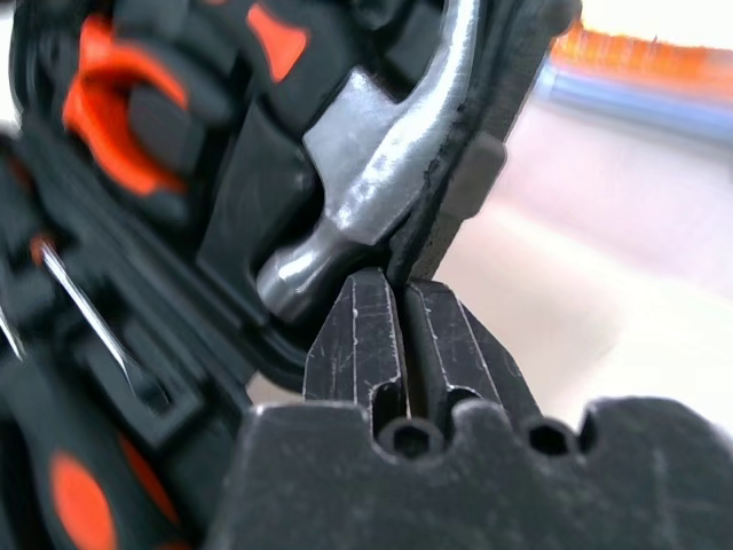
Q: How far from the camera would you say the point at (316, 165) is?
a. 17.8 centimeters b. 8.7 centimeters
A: b
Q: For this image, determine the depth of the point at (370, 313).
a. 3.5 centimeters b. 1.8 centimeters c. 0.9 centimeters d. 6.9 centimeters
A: d
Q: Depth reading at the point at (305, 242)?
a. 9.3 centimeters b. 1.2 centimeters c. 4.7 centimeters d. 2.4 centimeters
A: a
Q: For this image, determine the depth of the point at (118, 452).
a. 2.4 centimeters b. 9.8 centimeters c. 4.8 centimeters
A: b
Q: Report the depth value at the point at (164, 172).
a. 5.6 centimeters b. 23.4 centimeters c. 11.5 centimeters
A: c
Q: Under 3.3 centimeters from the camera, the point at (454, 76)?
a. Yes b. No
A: b
